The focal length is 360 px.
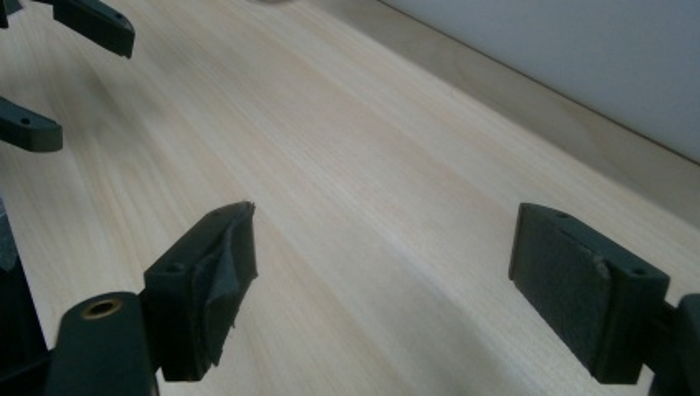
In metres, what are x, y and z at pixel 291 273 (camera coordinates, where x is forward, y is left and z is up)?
(0.160, 0.026, -0.034)

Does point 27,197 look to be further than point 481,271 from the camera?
Yes

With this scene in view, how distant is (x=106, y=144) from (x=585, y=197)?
0.862 feet

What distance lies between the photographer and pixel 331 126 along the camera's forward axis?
0.200 meters

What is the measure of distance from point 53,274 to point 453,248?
0.636ft

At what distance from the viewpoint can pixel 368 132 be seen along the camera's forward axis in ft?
0.637

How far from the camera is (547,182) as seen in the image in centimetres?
16.4

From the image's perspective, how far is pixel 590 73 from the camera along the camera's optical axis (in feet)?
0.537

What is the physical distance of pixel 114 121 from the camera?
0.750ft

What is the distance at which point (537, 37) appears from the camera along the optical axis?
0.564ft

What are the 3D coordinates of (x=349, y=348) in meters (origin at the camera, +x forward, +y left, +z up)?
(0.141, 0.000, -0.060)

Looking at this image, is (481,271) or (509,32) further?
(509,32)

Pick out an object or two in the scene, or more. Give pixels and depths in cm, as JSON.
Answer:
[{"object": "box wall", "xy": [578, 50], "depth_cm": 16.0}]

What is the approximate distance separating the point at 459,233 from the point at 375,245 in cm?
3.7

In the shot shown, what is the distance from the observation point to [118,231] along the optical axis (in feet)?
0.606

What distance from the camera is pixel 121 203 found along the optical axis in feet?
0.637

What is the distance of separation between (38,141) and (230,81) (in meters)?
0.107

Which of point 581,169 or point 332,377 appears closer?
point 332,377
